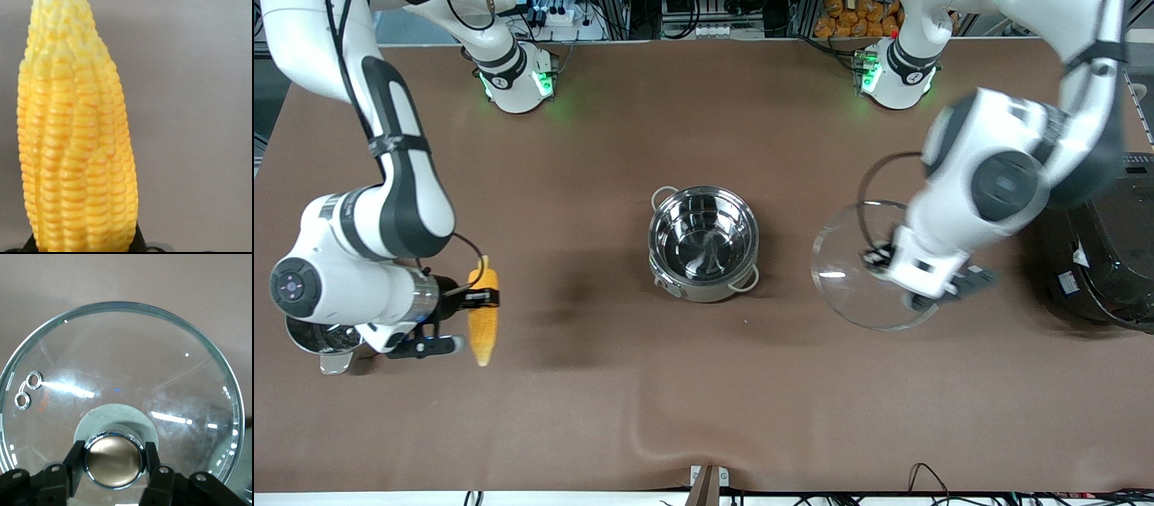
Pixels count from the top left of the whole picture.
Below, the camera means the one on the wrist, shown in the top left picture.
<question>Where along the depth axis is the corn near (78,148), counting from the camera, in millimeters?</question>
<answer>111 millimeters, roughly.</answer>
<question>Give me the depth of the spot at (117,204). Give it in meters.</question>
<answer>Around 0.120 meters.</answer>
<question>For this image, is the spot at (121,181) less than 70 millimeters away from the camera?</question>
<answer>No</answer>
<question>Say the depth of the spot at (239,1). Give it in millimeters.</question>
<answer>The depth is 295 millimeters.</answer>
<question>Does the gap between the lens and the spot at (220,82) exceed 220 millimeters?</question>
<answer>Yes</answer>
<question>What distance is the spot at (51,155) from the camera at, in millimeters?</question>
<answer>The spot at (51,155) sits about 111 millimeters away.</answer>
